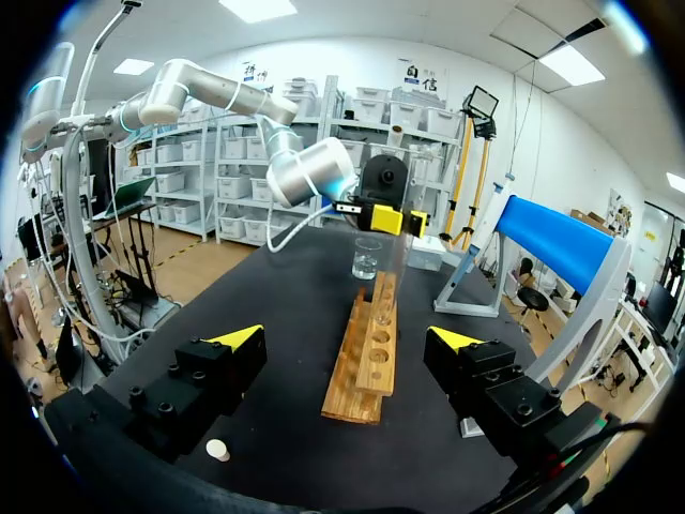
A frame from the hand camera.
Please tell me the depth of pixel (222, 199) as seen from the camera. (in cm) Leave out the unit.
211.7

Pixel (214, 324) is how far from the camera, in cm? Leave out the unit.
32.1

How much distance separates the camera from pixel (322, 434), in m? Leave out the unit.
0.190

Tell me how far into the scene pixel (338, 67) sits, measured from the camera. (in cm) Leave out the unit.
190.2

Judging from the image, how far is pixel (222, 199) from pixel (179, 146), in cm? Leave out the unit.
126.9

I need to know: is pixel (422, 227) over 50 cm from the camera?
No.

